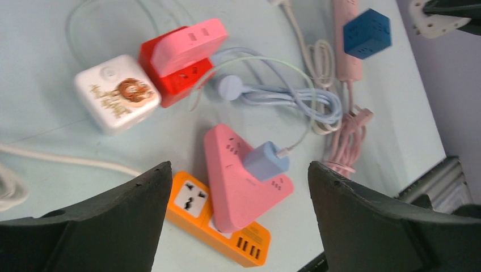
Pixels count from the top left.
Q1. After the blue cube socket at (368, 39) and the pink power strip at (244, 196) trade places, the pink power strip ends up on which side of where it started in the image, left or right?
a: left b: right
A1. b

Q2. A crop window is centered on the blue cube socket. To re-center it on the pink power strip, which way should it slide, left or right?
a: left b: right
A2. a

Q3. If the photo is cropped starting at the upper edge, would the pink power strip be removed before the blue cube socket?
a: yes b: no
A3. b

